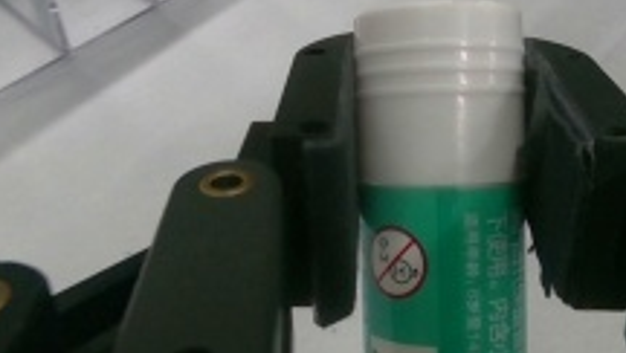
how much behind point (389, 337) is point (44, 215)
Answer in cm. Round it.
12
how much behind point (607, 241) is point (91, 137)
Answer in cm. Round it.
15
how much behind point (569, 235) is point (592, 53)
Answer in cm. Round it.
20
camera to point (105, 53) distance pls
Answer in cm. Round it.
25
